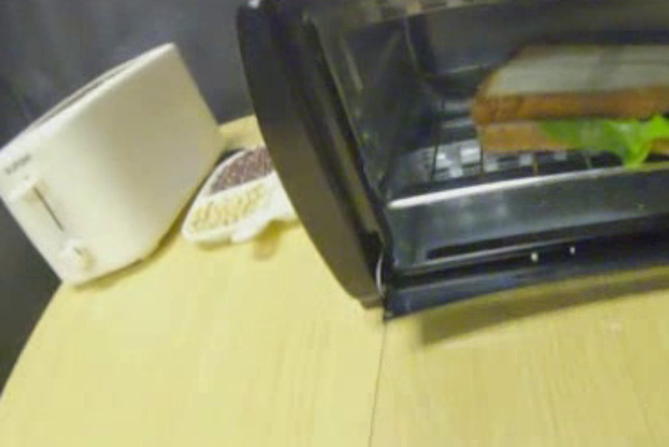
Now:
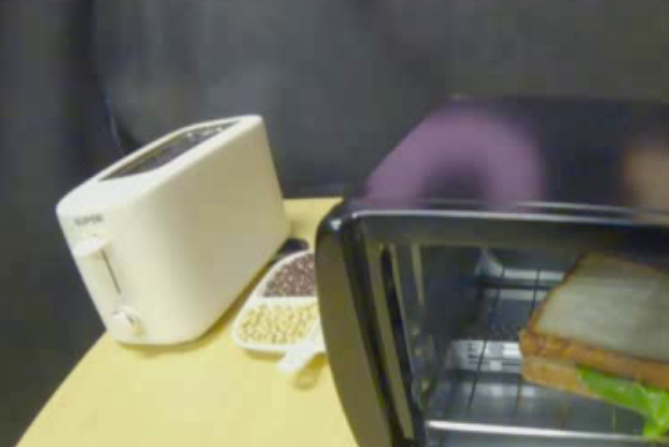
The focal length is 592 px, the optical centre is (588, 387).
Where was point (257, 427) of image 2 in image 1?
[222, 304]
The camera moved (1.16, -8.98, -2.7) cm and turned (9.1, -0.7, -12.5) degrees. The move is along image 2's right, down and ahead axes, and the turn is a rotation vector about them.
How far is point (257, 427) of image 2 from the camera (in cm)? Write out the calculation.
Same point in image 1: (222, 304)
Lens distortion: too large to triangulate
Depth by eye ≈ 36.3 cm
